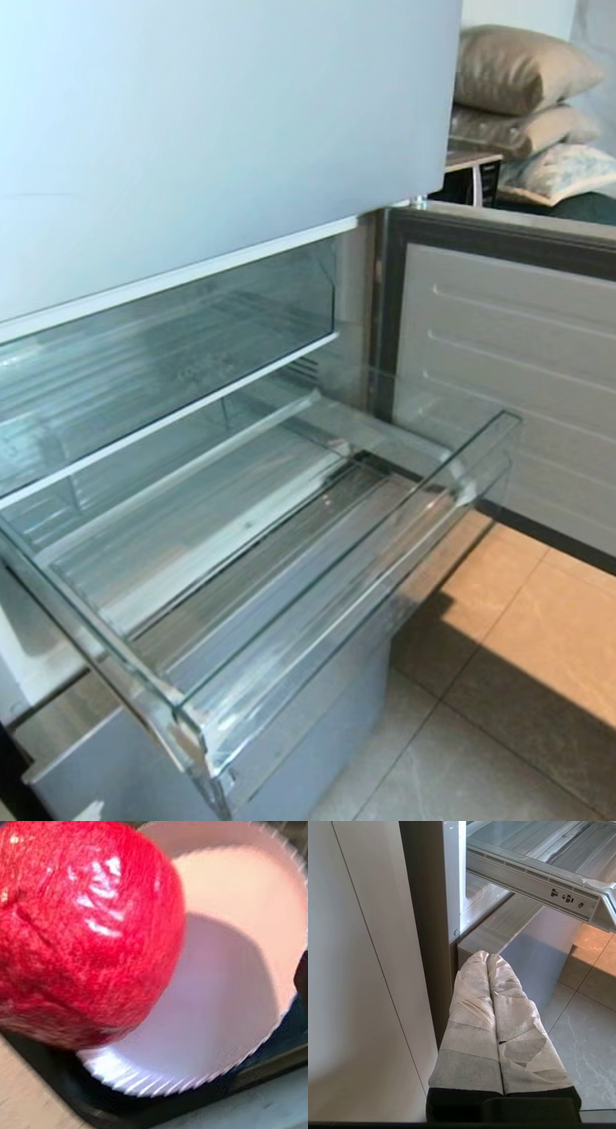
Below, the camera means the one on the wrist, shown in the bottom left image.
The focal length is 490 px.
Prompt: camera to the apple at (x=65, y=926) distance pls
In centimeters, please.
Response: 13.0 cm.

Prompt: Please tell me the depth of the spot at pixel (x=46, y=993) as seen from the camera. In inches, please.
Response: 5.2 in.

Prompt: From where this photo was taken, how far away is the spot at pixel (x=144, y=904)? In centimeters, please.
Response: 13.9 cm.

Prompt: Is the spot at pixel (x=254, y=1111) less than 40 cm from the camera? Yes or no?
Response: Yes.

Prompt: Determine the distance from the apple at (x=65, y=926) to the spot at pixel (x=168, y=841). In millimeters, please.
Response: 83 mm.

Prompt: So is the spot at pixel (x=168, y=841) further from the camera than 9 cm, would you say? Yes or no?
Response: Yes.

